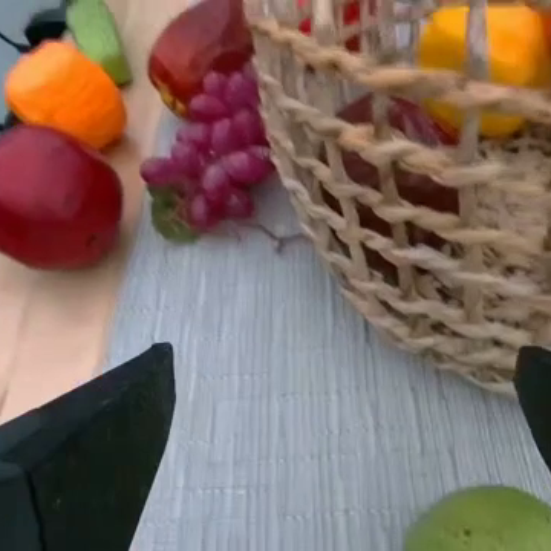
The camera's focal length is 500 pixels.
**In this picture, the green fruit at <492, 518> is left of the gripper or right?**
Right.

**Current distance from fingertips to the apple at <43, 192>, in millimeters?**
Roughly 214 mm.

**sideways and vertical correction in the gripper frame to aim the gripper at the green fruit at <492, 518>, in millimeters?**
44 mm to the right, 60 mm down.

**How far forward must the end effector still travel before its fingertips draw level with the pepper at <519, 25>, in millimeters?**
Roughly 204 mm.

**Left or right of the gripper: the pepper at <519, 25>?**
Right.

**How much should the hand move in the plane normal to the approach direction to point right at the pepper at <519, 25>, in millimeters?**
105 mm to the right, 91 mm up.

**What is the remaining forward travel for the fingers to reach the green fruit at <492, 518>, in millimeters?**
Roughly 16 mm.

